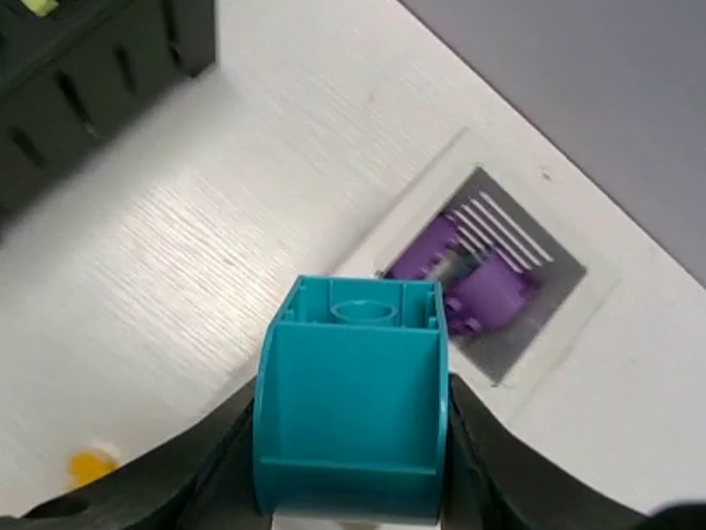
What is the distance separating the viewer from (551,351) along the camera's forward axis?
0.312 metres

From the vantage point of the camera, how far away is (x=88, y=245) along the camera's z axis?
40.8 centimetres

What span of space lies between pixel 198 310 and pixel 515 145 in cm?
24.1

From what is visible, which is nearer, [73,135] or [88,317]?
[73,135]

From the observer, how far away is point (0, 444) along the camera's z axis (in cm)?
38.0

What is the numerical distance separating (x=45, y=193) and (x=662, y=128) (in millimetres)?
367

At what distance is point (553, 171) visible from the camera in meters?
0.473

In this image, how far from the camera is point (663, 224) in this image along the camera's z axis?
46.2cm

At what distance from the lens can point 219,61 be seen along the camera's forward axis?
44.1 cm

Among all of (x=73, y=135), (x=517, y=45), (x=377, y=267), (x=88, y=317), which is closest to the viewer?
(x=377, y=267)

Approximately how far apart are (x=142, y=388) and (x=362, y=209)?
17.5 cm

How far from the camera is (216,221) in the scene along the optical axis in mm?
424

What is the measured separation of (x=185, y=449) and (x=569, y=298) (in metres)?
0.255

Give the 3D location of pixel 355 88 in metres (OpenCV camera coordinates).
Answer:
(0.002, -0.116, 0.456)

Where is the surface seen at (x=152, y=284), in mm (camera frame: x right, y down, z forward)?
(-120, 12, 410)

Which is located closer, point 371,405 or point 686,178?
point 371,405

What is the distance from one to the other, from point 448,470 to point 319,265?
12.82 inches

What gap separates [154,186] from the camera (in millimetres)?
421

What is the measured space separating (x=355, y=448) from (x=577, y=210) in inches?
15.65

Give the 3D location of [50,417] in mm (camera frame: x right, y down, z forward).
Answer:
(-172, 87, 387)

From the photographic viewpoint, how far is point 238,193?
42.9 cm

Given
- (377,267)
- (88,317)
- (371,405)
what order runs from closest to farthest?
(371,405), (377,267), (88,317)

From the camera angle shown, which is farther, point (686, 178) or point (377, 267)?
point (686, 178)
